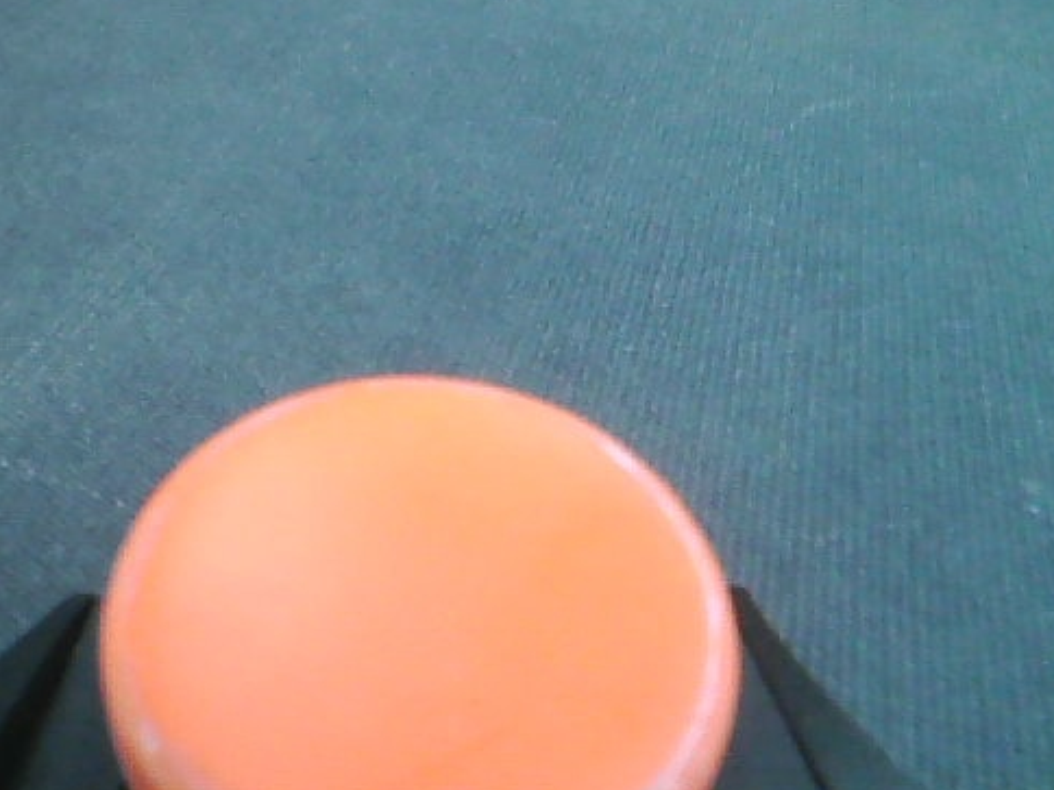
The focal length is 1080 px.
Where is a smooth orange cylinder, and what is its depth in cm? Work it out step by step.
Position in the image: (421, 640)
Edge pixels: (103, 650), (737, 650)
Span in the image = 737 − 103 = 634 px
True span ≈ 4.2 cm
Depth = focal length × true span / span in the image = 1080 × 4.2 / 634 = 7.2 cm
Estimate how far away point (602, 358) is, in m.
0.205
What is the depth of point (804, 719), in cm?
8.5
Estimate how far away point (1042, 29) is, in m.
0.327
